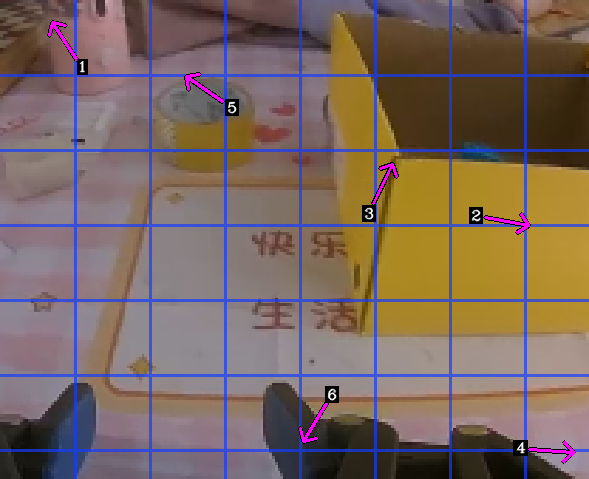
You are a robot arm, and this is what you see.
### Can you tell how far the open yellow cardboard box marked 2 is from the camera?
The z-distance from the camera to the open yellow cardboard box marked 2 is 10.8in.

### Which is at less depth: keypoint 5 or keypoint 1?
Looking at keypoint 5 and keypoint 1, what sits nearer the lens is keypoint 1.

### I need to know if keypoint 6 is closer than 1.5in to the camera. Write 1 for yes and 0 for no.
0

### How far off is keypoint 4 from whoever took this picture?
The camera sees keypoint 4 at a depth of 10.5in.

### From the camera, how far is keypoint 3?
The camera sees keypoint 3 at a depth of 9.9in.

